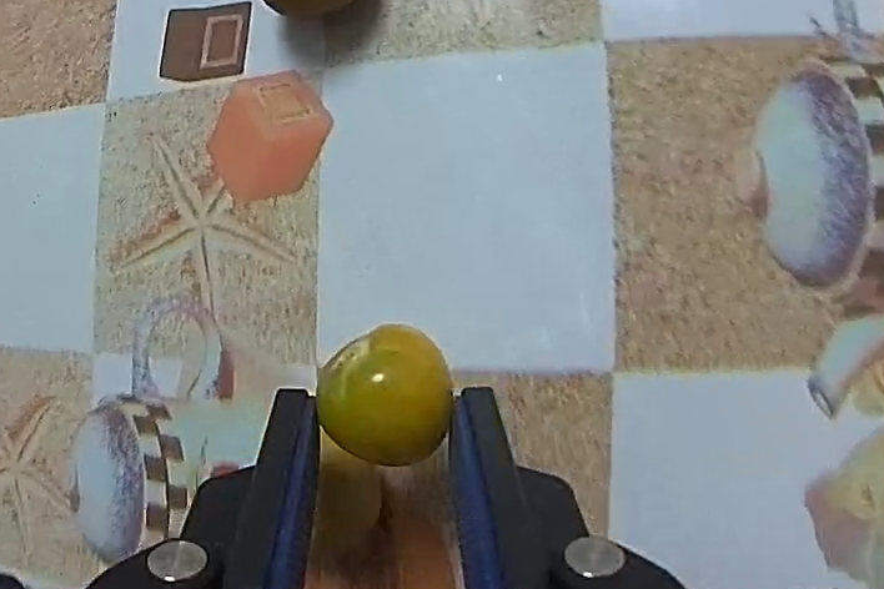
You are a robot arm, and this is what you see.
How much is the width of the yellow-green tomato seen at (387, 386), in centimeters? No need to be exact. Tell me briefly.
2 cm wide.

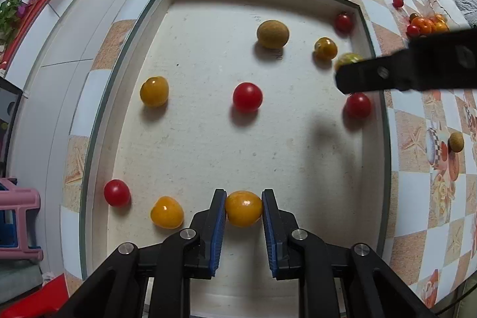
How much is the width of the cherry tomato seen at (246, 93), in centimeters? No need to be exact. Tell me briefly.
2 cm wide.

